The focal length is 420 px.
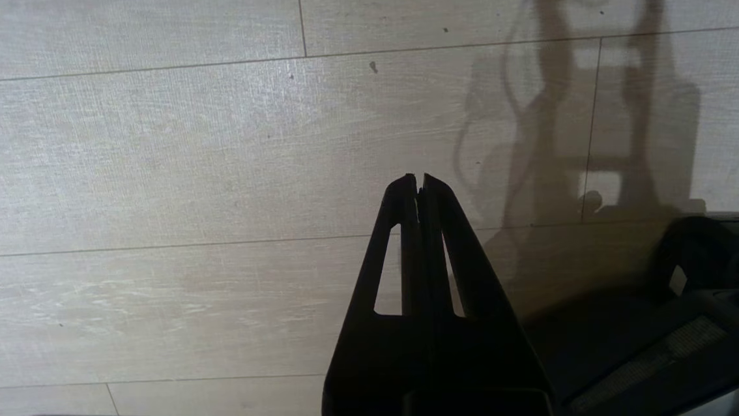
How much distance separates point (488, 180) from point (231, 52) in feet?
0.96

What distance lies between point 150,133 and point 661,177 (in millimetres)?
544

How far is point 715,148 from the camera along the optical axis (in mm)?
427

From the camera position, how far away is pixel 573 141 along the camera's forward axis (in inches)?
17.03

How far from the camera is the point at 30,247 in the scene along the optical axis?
50.8 centimetres

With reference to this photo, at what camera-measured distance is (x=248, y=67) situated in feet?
1.38

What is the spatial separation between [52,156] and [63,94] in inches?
2.81

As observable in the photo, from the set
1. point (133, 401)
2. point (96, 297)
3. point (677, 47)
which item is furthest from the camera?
point (133, 401)

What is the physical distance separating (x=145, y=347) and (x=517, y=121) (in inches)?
20.91

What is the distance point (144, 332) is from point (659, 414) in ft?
1.80

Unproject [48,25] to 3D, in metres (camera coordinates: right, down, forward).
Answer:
(-0.310, -0.176, 0.415)

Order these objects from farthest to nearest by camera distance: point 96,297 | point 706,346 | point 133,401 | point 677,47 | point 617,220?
point 133,401 > point 96,297 > point 617,220 > point 677,47 > point 706,346

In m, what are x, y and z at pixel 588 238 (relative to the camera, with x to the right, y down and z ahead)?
(0.248, 0.034, 0.471)

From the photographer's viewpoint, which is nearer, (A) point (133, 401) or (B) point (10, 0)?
(B) point (10, 0)

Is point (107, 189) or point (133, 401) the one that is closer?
point (107, 189)

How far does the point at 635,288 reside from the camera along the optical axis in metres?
0.49

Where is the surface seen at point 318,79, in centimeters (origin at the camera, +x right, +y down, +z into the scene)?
(-5.0, -12.8, 42.1)

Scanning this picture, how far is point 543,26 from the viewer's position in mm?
394

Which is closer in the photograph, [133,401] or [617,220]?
[617,220]

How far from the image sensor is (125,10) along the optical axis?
1.331 feet

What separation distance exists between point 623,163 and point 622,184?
0.92 inches

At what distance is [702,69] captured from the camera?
15.74 inches

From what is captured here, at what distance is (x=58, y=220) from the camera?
1.615 feet
